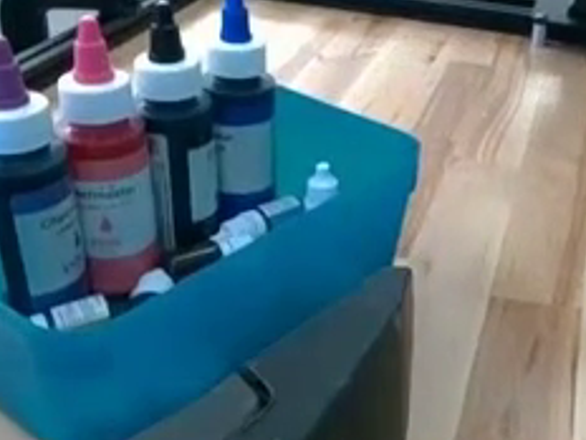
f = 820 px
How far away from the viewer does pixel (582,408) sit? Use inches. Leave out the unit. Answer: 12.7
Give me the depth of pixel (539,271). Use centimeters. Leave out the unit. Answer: 40.5
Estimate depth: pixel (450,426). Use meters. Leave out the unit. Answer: 0.319
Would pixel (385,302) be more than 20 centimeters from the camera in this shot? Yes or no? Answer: No
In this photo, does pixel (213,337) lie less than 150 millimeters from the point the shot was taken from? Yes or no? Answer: No
